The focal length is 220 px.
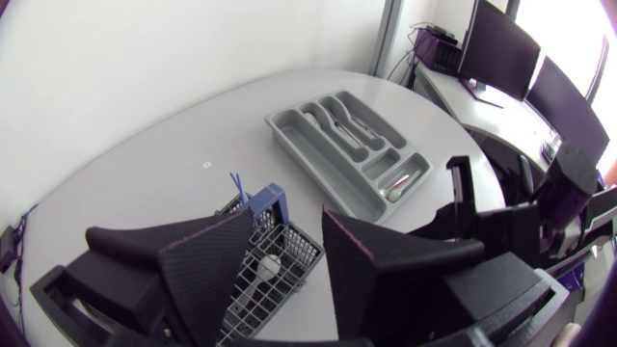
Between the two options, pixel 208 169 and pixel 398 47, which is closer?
pixel 208 169

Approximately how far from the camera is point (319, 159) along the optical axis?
521mm

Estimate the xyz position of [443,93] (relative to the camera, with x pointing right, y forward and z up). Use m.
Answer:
(0.708, 0.870, 0.315)

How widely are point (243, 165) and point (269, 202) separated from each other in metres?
0.315

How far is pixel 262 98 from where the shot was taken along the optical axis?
684mm

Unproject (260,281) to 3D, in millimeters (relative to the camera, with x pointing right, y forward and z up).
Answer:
(-47, 230, -150)

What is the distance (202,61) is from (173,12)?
196mm

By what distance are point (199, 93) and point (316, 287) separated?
2.140 feet

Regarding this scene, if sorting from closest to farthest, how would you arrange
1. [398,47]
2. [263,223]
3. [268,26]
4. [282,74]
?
[263,223], [268,26], [282,74], [398,47]

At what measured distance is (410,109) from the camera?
0.720 metres

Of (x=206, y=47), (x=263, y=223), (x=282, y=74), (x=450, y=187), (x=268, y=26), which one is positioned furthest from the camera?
(x=282, y=74)

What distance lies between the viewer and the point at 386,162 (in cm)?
51.6

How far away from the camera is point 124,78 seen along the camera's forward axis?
43.3 centimetres

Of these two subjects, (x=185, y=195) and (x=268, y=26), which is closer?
(x=185, y=195)

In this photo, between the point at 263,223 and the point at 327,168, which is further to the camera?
the point at 327,168

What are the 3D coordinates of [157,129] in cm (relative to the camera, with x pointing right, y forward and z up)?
(-43.3, 56.4, 8.4)

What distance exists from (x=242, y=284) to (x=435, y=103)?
45.33 inches

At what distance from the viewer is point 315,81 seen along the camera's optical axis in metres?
0.788

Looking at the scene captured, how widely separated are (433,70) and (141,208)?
4.829 feet

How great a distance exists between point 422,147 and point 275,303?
1.908 feet

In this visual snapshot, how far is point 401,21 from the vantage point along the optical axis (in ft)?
3.716

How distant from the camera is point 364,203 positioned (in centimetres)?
44.6

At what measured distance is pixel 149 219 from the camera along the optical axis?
0.378 metres
